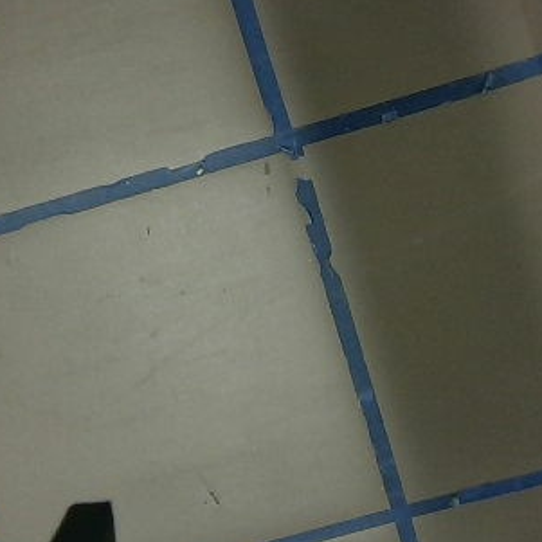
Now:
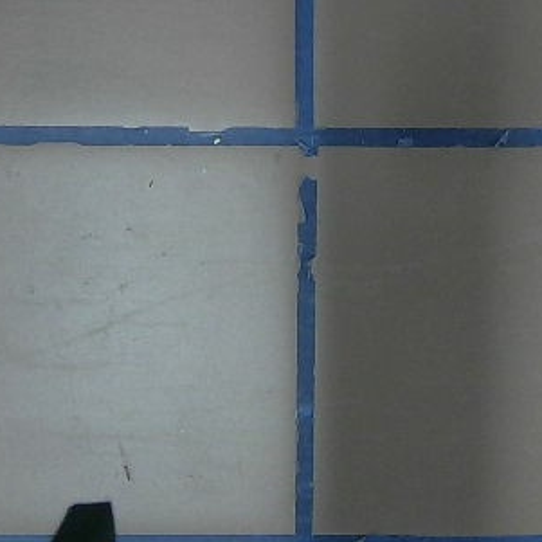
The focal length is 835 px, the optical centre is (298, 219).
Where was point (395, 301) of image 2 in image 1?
[423, 272]
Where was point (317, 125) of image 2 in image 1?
[295, 125]
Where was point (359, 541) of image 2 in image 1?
[454, 498]
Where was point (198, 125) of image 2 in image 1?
[177, 161]
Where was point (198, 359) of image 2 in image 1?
[249, 379]
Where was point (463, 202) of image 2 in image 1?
[465, 157]
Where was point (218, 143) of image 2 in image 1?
[202, 172]
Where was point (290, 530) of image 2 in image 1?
[384, 506]
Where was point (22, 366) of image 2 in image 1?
[84, 432]
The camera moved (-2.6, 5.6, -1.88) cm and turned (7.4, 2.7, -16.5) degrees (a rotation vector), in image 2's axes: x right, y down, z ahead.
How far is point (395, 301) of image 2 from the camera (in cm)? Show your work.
Match in image 1: (423, 272)
Lens distortion: small
With the camera's turn undone = (423, 272) rotated by (-7.4, -2.7, 16.5) degrees = (350, 408)
Parallax in y = 408 - 301 = 107 px
Pixels from centre = 408 - 219 = 189 px
Depth = (focal length × move down - pixels from centre × move ahead) / parallax = (835 × 5.6 - 189 × (-1.88)) / 107 = (4676 - (-355.32)) / 107 = 5031.32 / 107 = 47.0 cm
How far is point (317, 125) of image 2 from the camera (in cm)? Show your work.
Match in image 1: (295, 125)
Lens distortion: small
With the camera's turn undone = (295, 125) rotated by (-7.4, -2.7, 16.5) degrees = (268, 229)
Parallax in y = 229 - 125 = 104 px
Pixels from centre = 229 - 219 = 10 px
Depth = (focal length × move down - pixels from centre × move ahead) / parallax = (835 × 5.6 - 10 × (-1.88)) / 104 = (4676 - (-18.8)) / 104 = 4694.8 / 104 = 45.1 cm
